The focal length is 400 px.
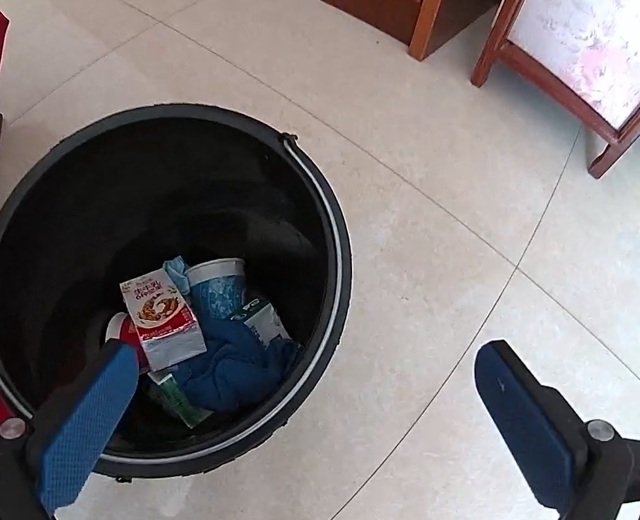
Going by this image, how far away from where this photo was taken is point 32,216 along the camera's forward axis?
23.6cm

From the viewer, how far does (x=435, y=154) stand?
574 mm

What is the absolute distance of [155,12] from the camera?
66.6cm

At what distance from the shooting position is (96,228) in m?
0.306

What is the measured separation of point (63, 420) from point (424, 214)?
51.4 cm

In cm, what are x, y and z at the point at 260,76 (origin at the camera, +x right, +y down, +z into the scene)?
(-9.7, -30.2, 60.7)

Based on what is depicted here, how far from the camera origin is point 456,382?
44.8 cm

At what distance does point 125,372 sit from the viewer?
0.318ft

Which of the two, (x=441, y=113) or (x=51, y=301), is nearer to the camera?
(x=51, y=301)

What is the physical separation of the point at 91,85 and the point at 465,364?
2.410 ft

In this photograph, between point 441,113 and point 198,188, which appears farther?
point 441,113

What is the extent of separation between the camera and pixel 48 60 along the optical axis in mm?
603

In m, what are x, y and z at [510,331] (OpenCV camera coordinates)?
(0.248, 0.098, 0.478)

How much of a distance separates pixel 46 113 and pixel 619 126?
0.989 meters

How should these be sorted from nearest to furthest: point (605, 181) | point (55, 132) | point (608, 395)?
point (608, 395)
point (55, 132)
point (605, 181)

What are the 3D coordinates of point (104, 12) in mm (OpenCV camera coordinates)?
(-478, -538, 666)

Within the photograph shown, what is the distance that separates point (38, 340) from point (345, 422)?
32.0cm

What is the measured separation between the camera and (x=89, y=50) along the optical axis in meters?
0.615

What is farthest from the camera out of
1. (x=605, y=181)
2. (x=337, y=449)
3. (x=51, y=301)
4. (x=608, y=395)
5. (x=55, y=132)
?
(x=605, y=181)

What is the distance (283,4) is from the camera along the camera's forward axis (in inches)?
27.32

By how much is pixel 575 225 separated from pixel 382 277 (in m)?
0.346

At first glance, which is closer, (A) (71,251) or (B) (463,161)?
(A) (71,251)

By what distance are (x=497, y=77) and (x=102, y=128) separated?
702 mm
